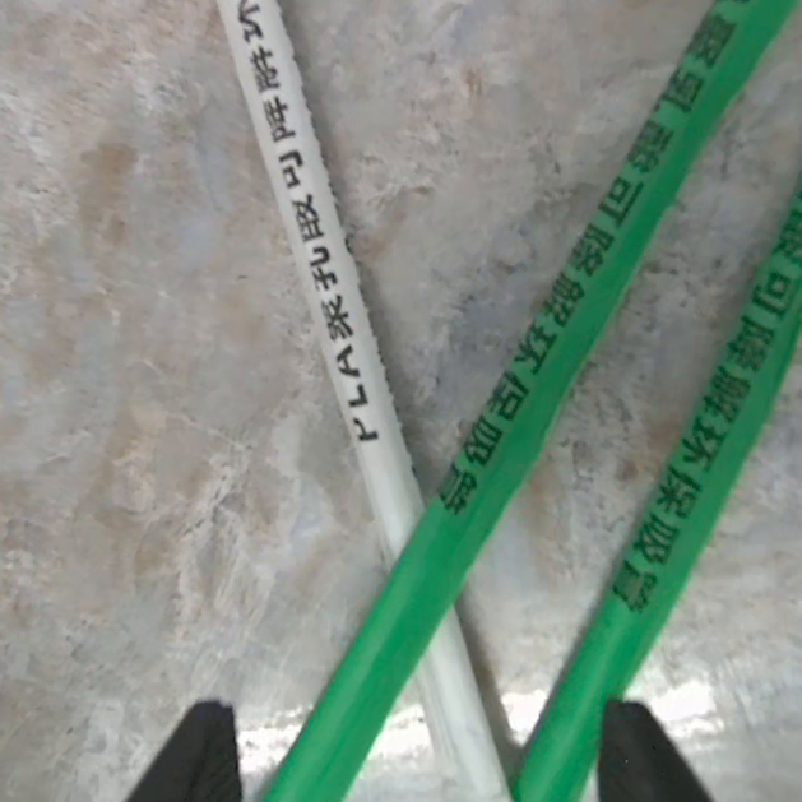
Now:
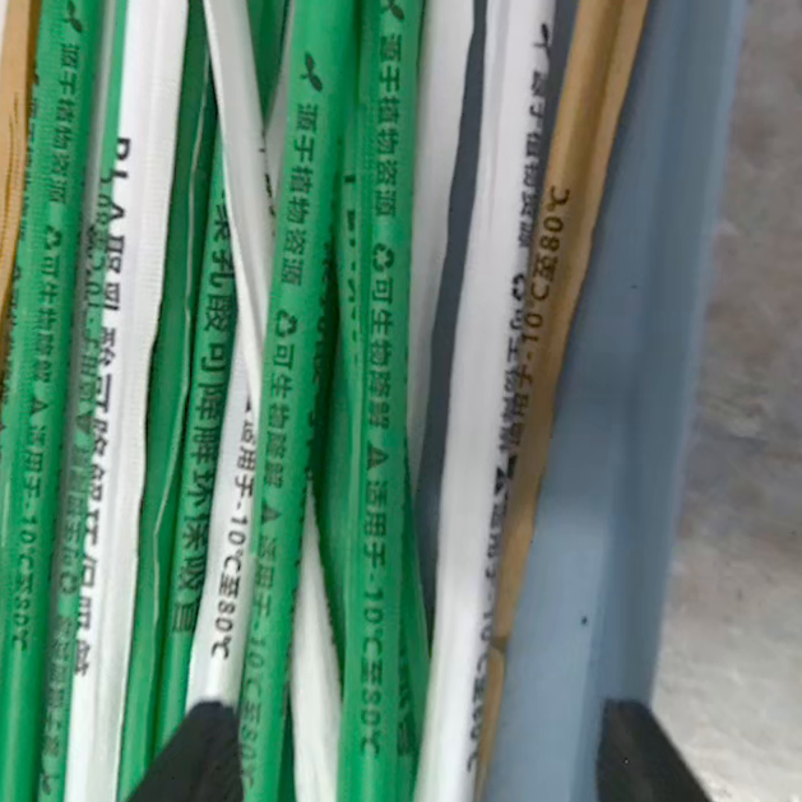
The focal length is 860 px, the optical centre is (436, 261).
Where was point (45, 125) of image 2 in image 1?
out of view
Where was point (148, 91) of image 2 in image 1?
out of view
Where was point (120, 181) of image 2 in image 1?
out of view
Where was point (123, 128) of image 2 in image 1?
out of view
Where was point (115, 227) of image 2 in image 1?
out of view
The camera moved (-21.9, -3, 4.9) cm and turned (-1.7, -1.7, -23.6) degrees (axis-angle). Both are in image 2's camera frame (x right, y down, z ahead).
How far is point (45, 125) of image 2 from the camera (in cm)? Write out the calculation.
Same point in image 1: out of view, so can't triangulate
Estimated depth ≈ 15.5 cm
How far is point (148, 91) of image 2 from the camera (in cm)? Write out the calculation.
Same point in image 1: out of view, so can't triangulate
Estimated depth ≈ 14.5 cm
